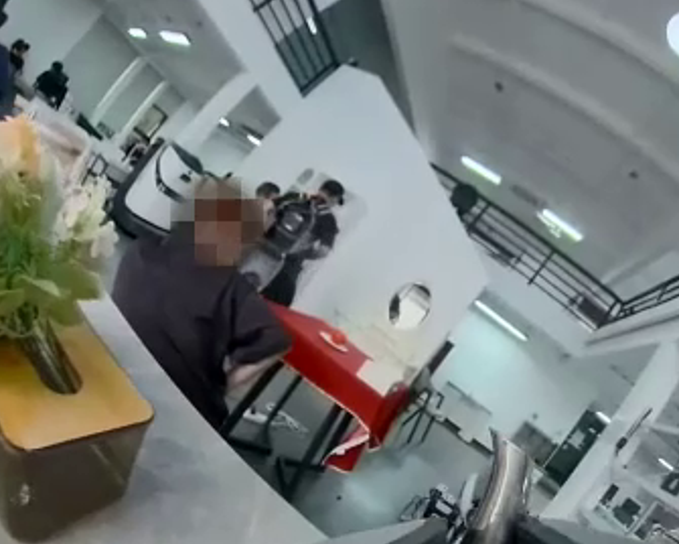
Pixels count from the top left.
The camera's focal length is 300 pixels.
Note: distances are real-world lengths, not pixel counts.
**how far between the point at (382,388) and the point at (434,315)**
Estimated: 2.2m.

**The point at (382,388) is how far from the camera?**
Somewhere near 1.1m.

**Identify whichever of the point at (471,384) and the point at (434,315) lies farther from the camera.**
The point at (471,384) is farther.

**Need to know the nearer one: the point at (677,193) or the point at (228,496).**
The point at (228,496), it seems.

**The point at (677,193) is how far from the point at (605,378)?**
It comes to 3.1m.

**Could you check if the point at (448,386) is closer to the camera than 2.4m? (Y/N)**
N

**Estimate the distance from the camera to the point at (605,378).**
Roughly 3.3m from the viewpoint.

